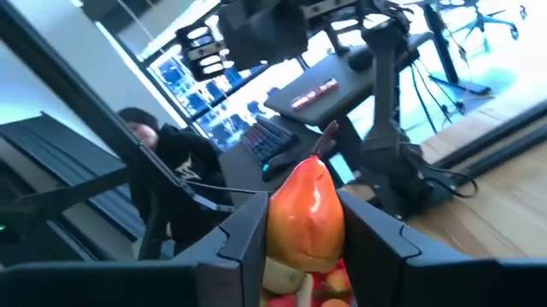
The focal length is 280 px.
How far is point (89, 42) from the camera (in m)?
2.949
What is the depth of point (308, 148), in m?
0.842
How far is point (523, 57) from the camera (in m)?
2.119
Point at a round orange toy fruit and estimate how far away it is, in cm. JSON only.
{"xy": [306, 230], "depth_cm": 8.4}
